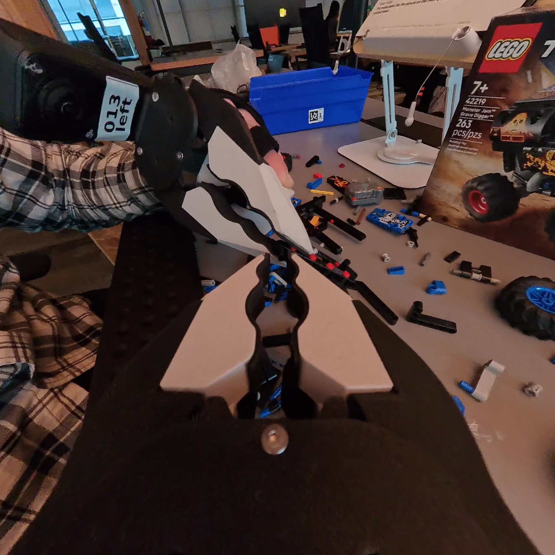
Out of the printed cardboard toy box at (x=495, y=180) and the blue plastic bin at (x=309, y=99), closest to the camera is the printed cardboard toy box.
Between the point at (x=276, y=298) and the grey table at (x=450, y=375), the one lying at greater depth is the point at (x=276, y=298).
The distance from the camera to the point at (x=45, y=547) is 3.9 centimetres.
